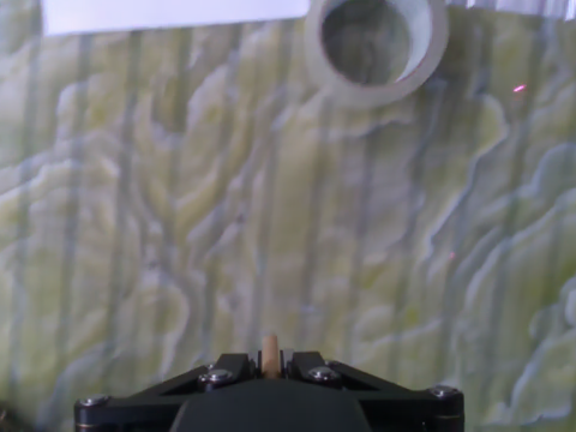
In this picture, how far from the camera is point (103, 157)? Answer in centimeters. 43cm.
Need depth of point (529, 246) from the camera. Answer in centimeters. 44cm.
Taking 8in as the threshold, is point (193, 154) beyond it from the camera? Yes.
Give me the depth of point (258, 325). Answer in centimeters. 45cm.
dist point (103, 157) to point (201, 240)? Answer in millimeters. 102mm.
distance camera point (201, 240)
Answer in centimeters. 44cm.
